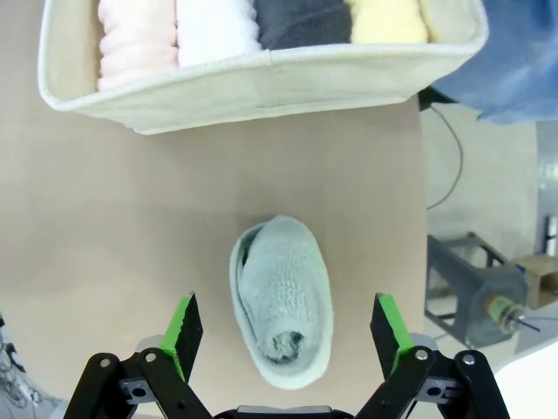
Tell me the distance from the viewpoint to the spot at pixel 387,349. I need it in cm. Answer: 10.7 centimetres
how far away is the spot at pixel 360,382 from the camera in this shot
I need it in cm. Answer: 34.0 centimetres
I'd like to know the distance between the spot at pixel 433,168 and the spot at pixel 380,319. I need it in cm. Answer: 122.7 centimetres
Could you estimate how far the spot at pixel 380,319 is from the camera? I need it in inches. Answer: 4.7 inches
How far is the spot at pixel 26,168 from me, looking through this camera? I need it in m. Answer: 0.298 metres
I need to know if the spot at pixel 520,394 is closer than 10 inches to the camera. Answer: no
